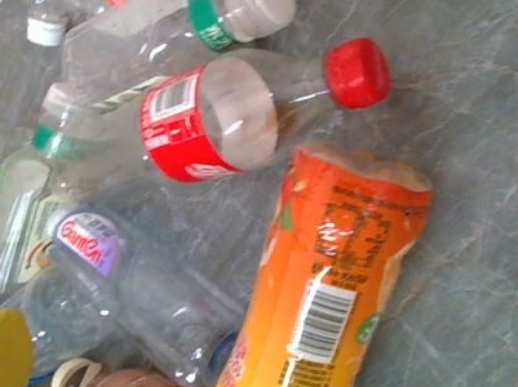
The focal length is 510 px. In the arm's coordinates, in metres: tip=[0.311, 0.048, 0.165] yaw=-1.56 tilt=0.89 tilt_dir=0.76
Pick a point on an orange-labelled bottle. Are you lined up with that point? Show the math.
Orange-labelled bottle: at (326, 314)
Where the gripper would land, going straight down: (514, 270)
Gap right in the image ≈ -0.056 m
Gap up in the image ≈ -0.015 m
Image right, in the arm's axes = (cos(yaw), sin(yaw)) = (cos(-1.56), sin(-1.56)) = (0.011, -1.000)
Image up, in the arm's axes = (-sin(yaw), cos(yaw)) = (1.000, 0.011)
Move = gap right · image right + gap up · image up = -0.056 · (0.011, -1.000) + (-0.015) · (1.000, 0.011) = (-0.016, 0.056) m
Target = tip + move = (0.311, 0.048) + (-0.016, 0.056) = (0.295, 0.104) m
Length of the move = √((-0.016)² + 0.056²) = 0.058 m
Lined up (within 0.02 m)? 0.058 ≥ 0.02, so no
